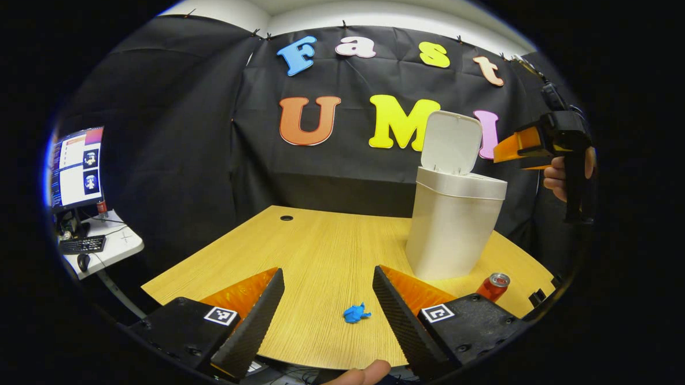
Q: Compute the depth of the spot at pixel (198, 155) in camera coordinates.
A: 60.1 cm
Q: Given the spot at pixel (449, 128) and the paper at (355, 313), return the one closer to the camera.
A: the paper at (355, 313)
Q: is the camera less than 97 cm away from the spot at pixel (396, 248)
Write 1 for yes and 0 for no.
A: 1
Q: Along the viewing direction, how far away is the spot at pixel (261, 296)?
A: 9.0 cm
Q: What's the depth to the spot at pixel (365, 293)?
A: 31.4 cm
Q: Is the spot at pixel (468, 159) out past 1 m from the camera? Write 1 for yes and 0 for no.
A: 0
